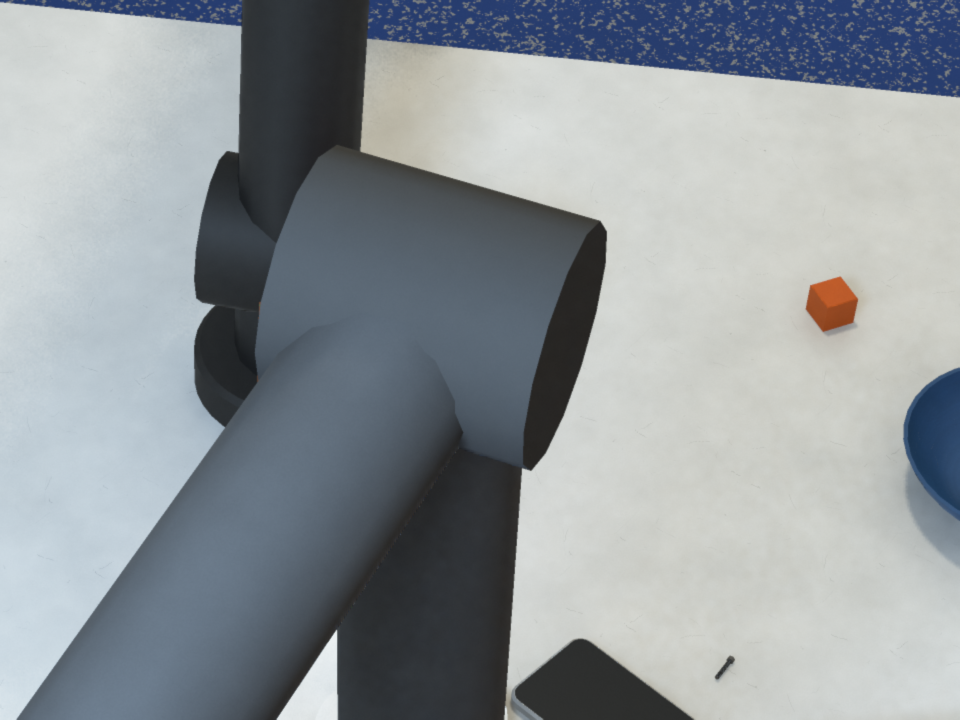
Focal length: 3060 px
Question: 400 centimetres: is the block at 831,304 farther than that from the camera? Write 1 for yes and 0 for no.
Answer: 0

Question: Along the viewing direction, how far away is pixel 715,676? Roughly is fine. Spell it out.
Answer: one hundred ninety-four centimetres

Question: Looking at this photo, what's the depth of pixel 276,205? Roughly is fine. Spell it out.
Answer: one hundred ninety-four centimetres

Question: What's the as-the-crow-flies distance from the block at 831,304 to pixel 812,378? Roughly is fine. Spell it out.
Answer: six centimetres

